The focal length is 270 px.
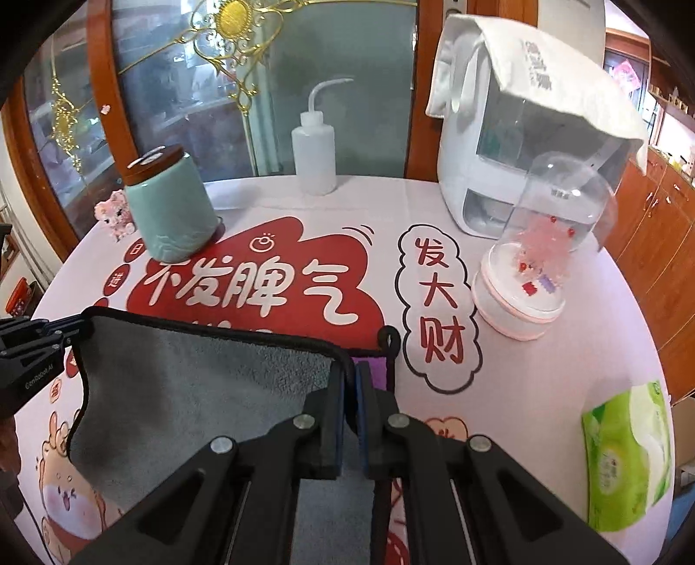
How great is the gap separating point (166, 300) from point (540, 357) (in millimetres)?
419

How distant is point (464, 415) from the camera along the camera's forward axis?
0.613 ft

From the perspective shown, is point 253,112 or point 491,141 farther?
point 253,112

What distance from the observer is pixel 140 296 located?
0.878 feet

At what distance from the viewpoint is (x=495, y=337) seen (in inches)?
9.10

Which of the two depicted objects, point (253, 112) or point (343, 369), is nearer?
point (343, 369)

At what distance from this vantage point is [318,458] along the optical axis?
0.215 ft

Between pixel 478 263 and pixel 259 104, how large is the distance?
0.448m

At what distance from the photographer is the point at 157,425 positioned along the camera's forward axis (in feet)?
0.490

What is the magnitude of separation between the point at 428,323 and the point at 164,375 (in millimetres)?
235

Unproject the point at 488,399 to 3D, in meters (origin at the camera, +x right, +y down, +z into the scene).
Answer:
(0.121, 0.086, 0.194)

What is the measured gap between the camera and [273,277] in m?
0.282

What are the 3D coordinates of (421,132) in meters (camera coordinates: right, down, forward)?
(0.123, -0.282, 0.374)

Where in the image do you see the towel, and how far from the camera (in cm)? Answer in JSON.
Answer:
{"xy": [196, 383], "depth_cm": 16.0}

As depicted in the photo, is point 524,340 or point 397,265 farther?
point 397,265

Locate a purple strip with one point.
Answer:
(372,370)

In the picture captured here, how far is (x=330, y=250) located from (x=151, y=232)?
22.9 cm

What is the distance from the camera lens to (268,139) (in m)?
0.425

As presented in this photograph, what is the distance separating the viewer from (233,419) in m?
0.147
